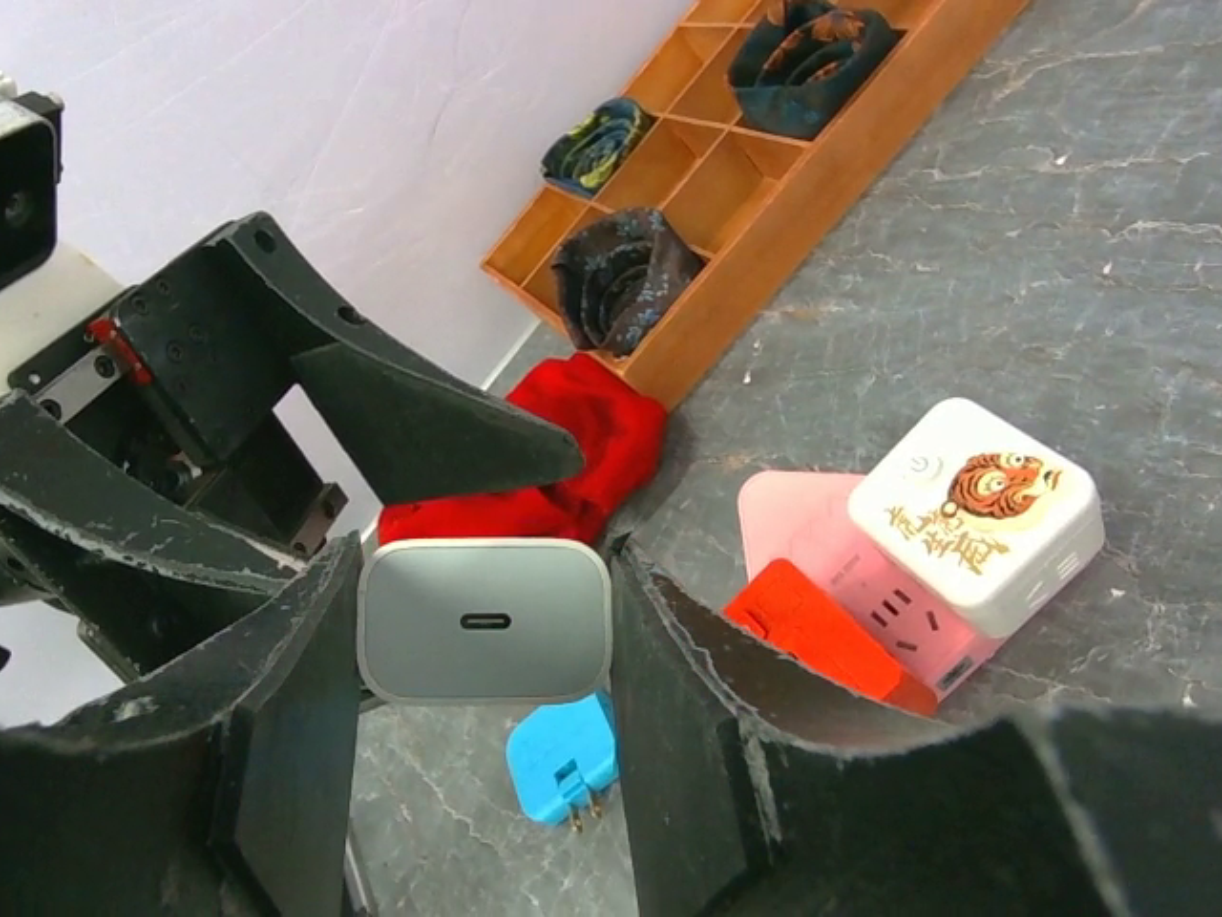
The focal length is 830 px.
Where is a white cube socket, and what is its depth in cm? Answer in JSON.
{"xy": [976, 511], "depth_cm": 26.0}
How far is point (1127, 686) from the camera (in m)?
0.285
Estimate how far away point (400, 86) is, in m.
0.641
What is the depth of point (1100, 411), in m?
0.337
